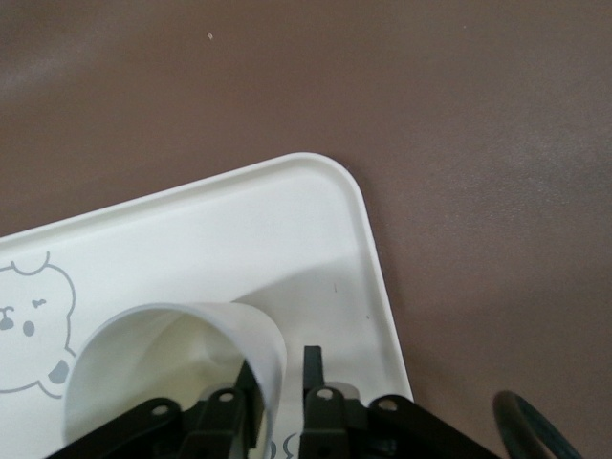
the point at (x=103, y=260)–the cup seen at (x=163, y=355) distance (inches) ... 3.1
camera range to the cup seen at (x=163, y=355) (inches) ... 7.3
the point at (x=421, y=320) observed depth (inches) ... 7.7
